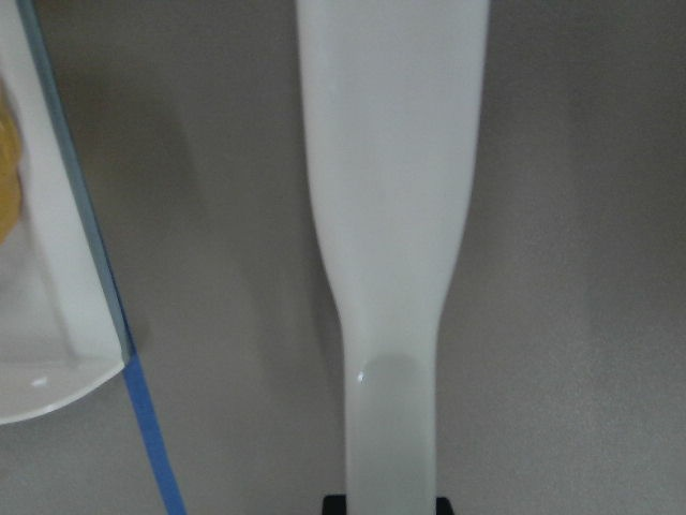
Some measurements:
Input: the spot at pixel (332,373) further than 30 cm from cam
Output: nope
